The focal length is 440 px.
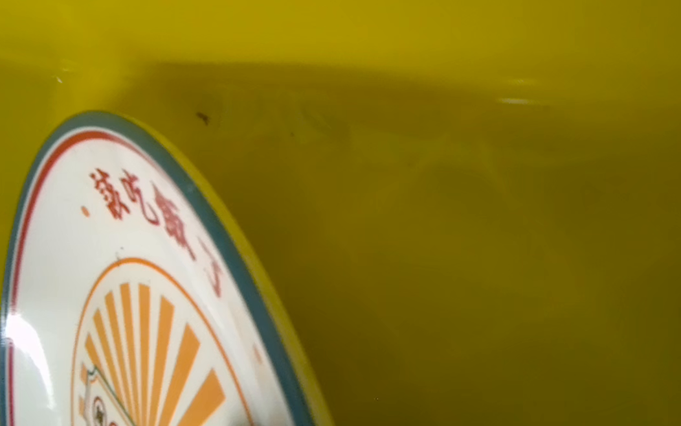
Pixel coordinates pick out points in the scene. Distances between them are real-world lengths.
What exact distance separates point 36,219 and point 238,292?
0.117m

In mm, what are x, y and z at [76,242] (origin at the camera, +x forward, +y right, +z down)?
(137, -90, 10)

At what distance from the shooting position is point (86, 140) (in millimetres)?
108

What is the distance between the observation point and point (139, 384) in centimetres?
12.4

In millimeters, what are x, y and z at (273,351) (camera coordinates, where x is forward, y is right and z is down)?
(68, -11, 21)

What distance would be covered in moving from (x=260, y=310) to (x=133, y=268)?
0.068m

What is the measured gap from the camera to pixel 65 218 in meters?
0.136

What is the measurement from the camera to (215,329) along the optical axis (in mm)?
97

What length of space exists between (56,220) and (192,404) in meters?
0.081

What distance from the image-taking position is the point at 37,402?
16.4 centimetres

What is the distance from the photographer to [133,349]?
0.409 ft

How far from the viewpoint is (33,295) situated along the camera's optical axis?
0.160m

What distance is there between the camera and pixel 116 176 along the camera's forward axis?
10.8 centimetres

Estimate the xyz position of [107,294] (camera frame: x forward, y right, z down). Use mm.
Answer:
(132, -76, 25)

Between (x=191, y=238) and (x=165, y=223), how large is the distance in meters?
0.016

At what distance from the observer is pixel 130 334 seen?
0.412 feet
